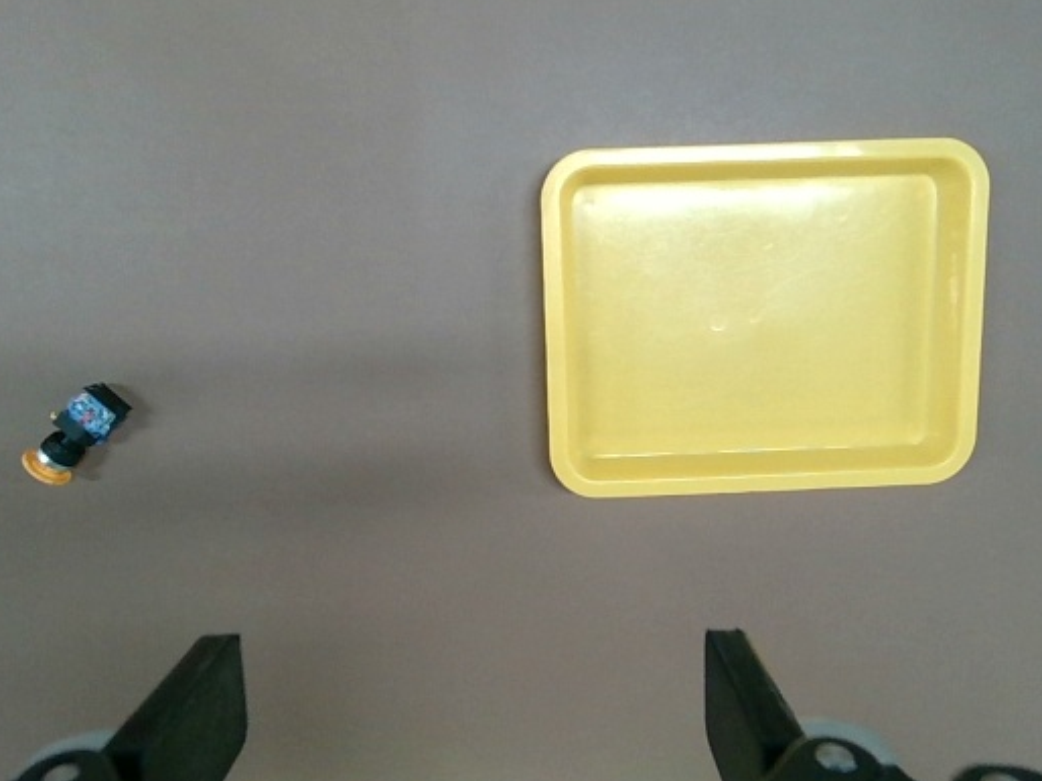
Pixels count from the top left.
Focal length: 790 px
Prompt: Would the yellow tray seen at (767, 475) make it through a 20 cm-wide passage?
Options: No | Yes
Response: No

